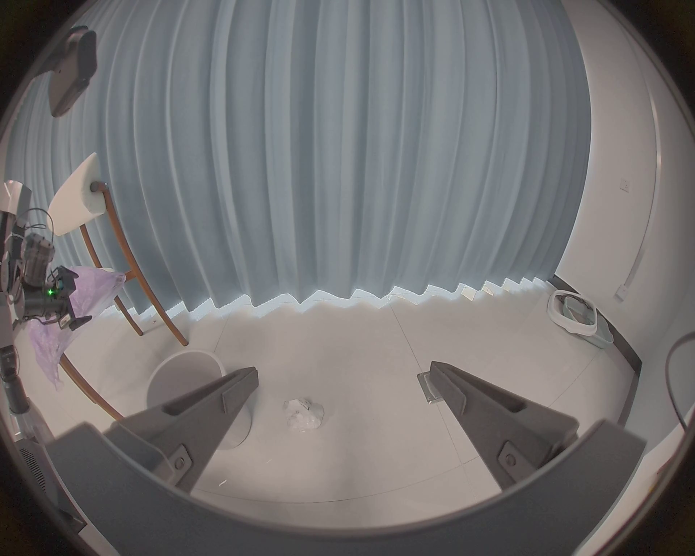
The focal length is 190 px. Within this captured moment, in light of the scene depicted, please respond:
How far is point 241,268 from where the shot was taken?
72.2 cm

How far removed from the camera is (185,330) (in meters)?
0.716

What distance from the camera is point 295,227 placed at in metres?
0.667

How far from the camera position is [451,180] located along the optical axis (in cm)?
63.7

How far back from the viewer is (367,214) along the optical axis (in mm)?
727

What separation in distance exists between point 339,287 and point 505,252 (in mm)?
939

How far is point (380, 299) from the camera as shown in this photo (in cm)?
94.1

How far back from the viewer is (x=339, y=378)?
0.594 metres

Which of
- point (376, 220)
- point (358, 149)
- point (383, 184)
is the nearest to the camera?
point (358, 149)

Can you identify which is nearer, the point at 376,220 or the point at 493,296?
the point at 376,220

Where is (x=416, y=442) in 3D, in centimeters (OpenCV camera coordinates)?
(19.8, 46.0, 40.6)

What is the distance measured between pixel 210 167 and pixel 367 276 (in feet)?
2.687

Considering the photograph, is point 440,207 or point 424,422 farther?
point 440,207

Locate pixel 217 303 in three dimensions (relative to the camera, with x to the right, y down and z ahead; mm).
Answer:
(-618, 116, 791)

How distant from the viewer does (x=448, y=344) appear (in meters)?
0.694

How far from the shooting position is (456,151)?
0.570 m

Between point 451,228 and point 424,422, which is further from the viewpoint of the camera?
point 451,228

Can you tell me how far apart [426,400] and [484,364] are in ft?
0.980

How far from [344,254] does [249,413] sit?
2.201 feet

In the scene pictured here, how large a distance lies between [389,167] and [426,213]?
0.252m

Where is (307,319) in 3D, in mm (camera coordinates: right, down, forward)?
(-176, 180, 832)

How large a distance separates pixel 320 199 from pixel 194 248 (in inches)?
21.79

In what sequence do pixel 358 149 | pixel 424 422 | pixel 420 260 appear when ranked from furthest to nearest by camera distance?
pixel 420 260 → pixel 358 149 → pixel 424 422
